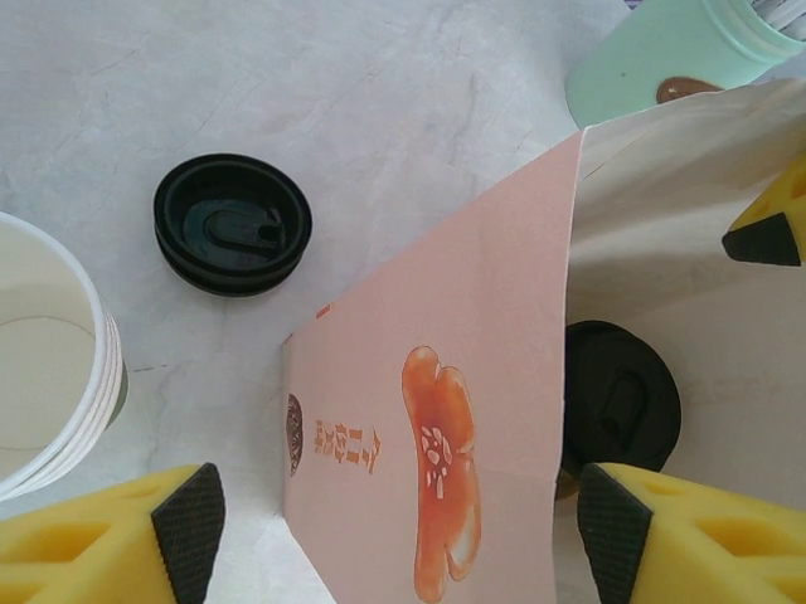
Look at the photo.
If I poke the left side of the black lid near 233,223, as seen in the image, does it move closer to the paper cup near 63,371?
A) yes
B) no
B
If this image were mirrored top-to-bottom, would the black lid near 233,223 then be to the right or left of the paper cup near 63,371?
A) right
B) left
A
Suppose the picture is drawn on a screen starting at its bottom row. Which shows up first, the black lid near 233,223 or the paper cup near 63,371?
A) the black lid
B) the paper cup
B
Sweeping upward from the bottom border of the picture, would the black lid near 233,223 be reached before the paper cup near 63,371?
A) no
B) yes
A
